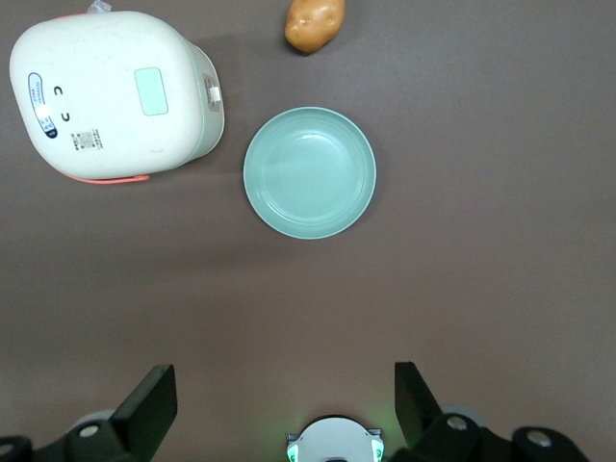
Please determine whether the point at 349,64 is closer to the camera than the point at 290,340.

yes

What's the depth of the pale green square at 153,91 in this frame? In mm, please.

approx. 370 mm

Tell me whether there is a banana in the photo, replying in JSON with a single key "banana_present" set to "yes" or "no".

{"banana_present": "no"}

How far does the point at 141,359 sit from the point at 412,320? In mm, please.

approx. 496 mm

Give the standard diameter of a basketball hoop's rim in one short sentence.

A standard basketball rim is 18 inches (about 46 cm) in diameter.

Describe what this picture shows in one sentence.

A turquoise plate, a rounded white appliance and a brown potato sit on a plain grey-brown surface, with dark gripper parts at the bottom edge.

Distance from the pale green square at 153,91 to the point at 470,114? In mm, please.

approx. 433 mm

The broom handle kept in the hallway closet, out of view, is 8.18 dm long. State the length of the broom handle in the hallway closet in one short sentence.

The broom handle is 8.18 dm long.

